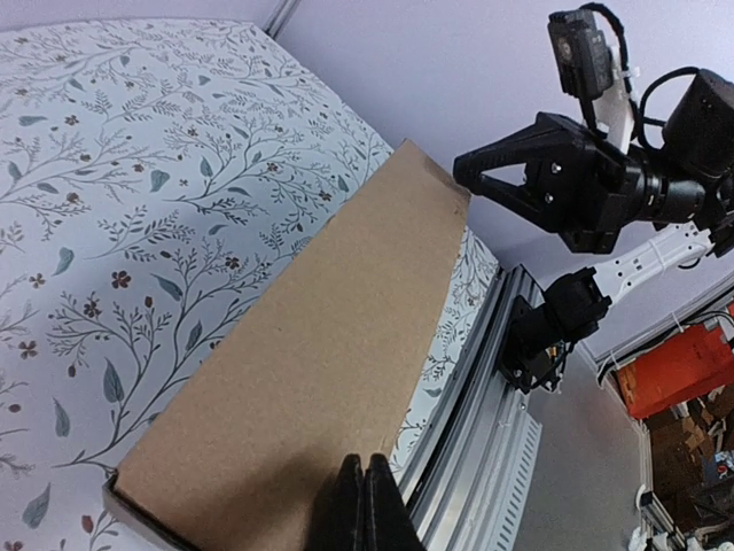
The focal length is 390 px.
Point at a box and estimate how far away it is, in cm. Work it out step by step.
Location: (306, 385)
Opposite edges: (246, 315), (394, 441)
Span in pixels = √((394 - 246)² + (441 - 315)²) = 194 px
True span ≈ 5.8 cm
Depth = focal length · true span / span in pixels = 390 · 5.8 / 194 = 11.7 cm
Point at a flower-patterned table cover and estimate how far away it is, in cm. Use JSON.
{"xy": [177, 157], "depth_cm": 37.1}
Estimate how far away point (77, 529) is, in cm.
15.3
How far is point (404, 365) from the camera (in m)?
0.13
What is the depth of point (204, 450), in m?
0.08
